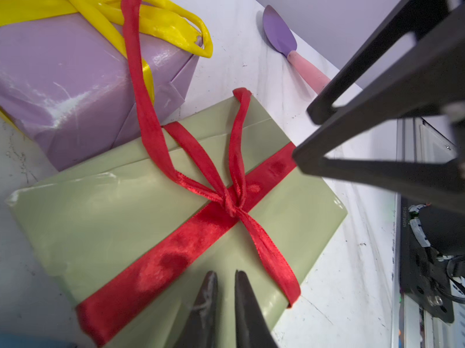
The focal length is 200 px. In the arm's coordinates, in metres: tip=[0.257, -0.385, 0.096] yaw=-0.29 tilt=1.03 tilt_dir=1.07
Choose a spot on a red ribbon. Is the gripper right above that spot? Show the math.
Red ribbon: pixel (114, 305)
Where the gripper would land: (224, 282)
Error right in the picture ~ -0.049 m
Error up in the picture ~ -0.008 m
Picture right, in the arm's axes = (cos(yaw), sin(yaw)) = (cos(-0.29), sin(-0.29)) = (0.958, -0.286)
Picture up, in the arm's axes = (-sin(yaw), cos(yaw)) = (0.286, 0.958)
Move = error right * picture right + error up * picture up = -0.049 * (0.958, -0.286) + (-0.008) * (0.286, 0.958) = (-0.049, 0.006) m
Target = tip + move = (0.257, -0.385) + (-0.049, 0.006) = (0.208, -0.379) m
Distance to move = sqrt((-0.049)**2 + 0.006**2) = 0.049 m
Lined up (within 0.02 m)? 0.049 >= 0.02, so no
